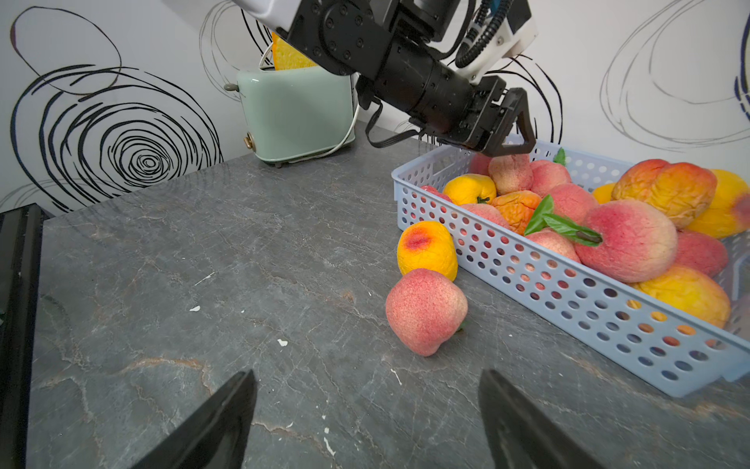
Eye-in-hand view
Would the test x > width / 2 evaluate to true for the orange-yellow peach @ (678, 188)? Yes.
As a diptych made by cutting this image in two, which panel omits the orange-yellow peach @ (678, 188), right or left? Left.
